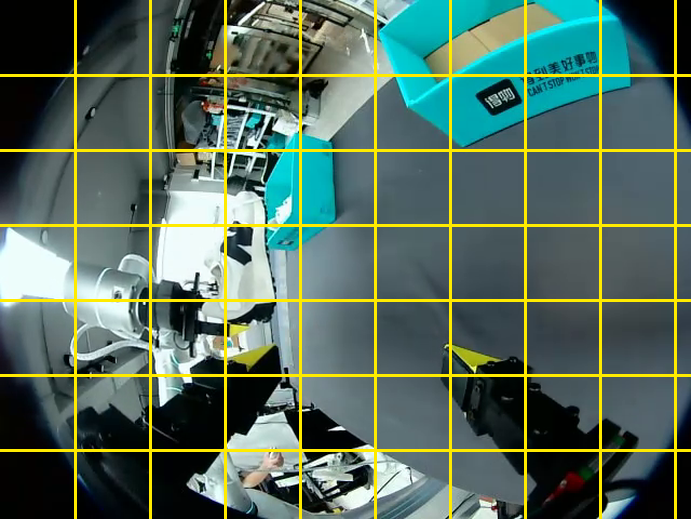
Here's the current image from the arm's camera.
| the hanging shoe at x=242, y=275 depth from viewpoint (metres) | 0.320 |
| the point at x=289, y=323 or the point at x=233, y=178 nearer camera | point at x=289, y=323 |
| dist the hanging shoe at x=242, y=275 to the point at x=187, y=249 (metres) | 4.728 |
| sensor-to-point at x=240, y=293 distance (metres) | 0.310 |
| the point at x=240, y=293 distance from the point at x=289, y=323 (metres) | 0.718 |
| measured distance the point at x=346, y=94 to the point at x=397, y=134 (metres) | 2.522 |
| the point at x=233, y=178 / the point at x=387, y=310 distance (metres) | 4.919 |
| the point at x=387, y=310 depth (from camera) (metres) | 0.469 |
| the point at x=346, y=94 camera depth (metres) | 2.193 |
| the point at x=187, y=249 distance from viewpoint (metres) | 3.603 |
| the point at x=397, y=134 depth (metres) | 0.446 |
